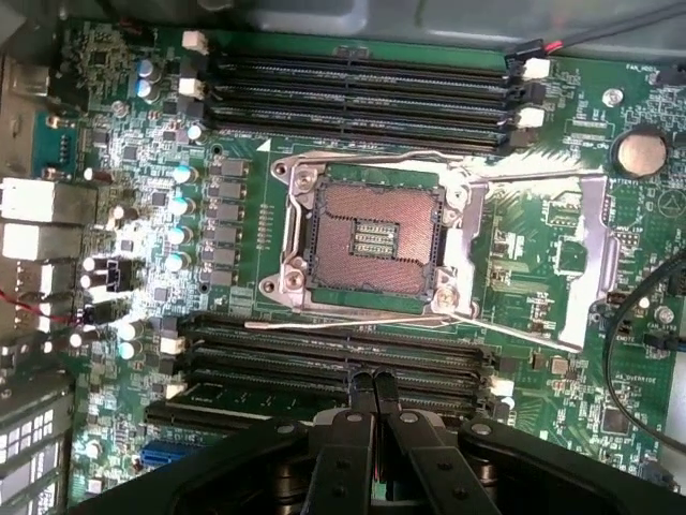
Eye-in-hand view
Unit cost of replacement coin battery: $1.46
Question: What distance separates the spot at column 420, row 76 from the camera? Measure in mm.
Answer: Relative to the camera, the spot at column 420, row 76 sits at a depth of 190 millimeters.

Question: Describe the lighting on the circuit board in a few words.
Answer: Bright, with some glare

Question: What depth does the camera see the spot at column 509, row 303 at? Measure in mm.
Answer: The camera sees the spot at column 509, row 303 at a depth of 194 millimeters.

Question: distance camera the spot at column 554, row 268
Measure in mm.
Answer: From where the picture was taken, the spot at column 554, row 268 is about 191 millimeters away.

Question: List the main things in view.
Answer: Green motherboard, CPU socket, memory slots, coin battery, cables, black gripper

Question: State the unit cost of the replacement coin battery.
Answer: The replacement coin battery costs $1.46 per unit.

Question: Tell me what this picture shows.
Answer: A black gripper is positioned over a green computer motherboard with an open processor socket between two banks of memory slots.

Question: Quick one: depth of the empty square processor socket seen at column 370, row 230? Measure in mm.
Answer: From the viewpoint of this photo, the empty square processor socket seen at column 370, row 230 is 196 millimeters away.

